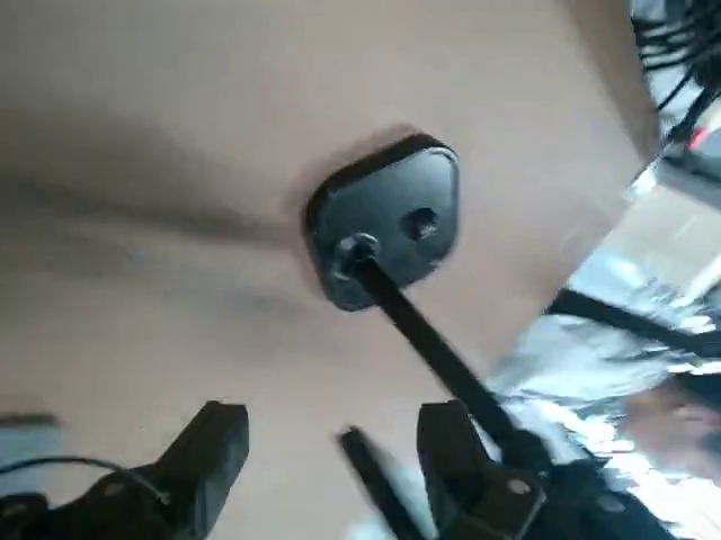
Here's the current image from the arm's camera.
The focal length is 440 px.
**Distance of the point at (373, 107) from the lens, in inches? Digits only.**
10.5

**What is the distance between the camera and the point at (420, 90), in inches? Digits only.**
11.0

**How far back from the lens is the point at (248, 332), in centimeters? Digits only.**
32.1

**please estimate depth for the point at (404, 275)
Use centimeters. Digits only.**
35.6

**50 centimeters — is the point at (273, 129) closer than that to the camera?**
yes

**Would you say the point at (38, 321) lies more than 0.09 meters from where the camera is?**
yes

